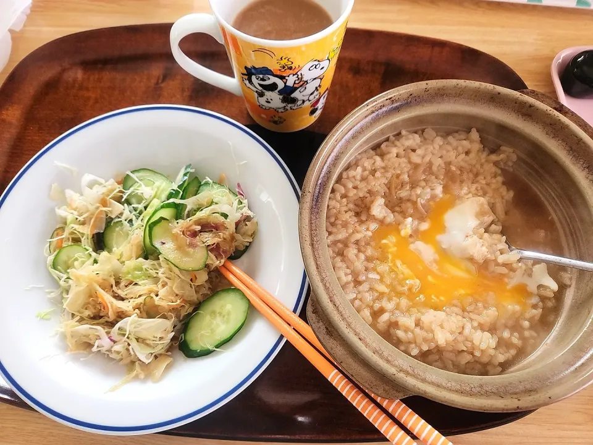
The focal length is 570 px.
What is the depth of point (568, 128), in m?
0.331
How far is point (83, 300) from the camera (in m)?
0.375
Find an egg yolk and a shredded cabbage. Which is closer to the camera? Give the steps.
Egg yolk: pixel (441, 268), depth ~ 34.7 cm
Shredded cabbage: pixel (132, 281), depth ~ 38.5 cm
Depths: 34.7 < 38.5
Closer to the camera: egg yolk
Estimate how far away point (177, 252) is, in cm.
37.4
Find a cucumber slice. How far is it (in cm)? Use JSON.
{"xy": [214, 322], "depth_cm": 36.4}
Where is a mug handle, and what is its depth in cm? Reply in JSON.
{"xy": [196, 67], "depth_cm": 39.8}
